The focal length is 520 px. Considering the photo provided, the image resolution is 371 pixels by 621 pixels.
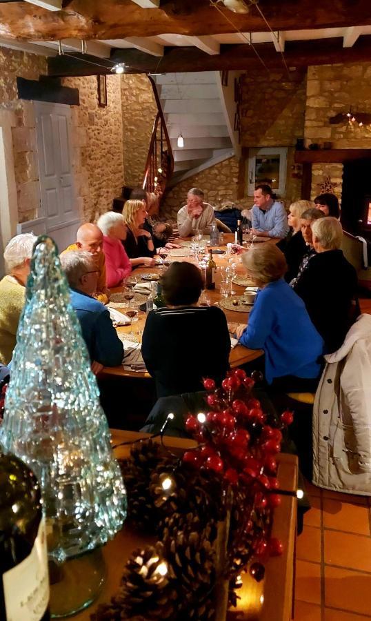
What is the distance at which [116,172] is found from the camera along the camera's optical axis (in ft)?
30.2

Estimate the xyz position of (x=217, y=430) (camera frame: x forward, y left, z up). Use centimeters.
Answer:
(85, -5, -20)

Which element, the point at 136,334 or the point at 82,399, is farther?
the point at 136,334

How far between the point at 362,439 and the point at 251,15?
3.06m

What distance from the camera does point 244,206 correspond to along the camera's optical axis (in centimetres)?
1073

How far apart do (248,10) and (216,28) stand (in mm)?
441

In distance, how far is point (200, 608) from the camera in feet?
2.23

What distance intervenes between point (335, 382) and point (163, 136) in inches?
309

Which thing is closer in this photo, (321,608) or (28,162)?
(321,608)

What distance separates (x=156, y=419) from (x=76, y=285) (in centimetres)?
109

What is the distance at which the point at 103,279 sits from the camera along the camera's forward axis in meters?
3.78

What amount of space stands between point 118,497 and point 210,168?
33.6 ft

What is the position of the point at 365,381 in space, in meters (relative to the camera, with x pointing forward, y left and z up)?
(2.49, -0.86, -0.34)

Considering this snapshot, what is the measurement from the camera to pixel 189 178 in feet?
35.1

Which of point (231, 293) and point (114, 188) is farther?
point (114, 188)

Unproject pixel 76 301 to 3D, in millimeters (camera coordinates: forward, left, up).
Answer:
(2471, 519, 41)

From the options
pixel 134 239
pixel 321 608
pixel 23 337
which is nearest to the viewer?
pixel 23 337

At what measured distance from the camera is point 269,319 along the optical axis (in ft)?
8.98

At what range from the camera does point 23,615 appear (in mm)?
587

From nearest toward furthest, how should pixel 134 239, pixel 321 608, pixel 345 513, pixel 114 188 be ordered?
pixel 321 608
pixel 345 513
pixel 134 239
pixel 114 188

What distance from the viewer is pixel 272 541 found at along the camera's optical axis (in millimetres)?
826

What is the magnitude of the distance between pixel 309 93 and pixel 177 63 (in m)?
2.95

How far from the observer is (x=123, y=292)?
12.4 ft
